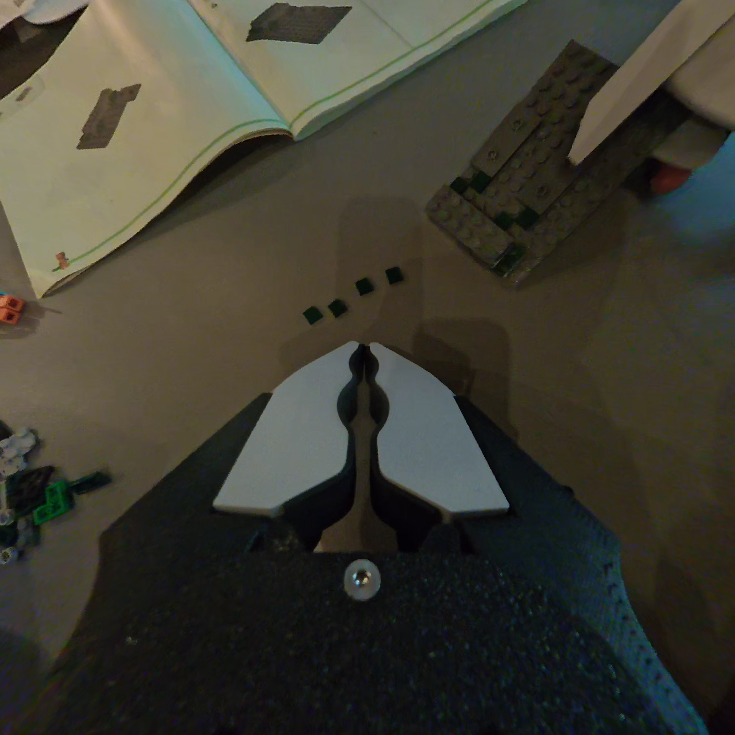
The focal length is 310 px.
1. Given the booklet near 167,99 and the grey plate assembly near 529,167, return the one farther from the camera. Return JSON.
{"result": "booklet"}
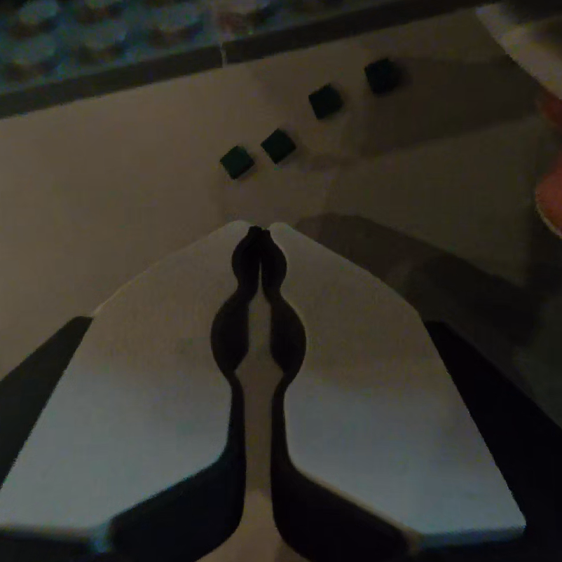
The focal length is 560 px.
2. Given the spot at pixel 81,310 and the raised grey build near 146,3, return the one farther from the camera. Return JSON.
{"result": "spot at pixel 81,310"}
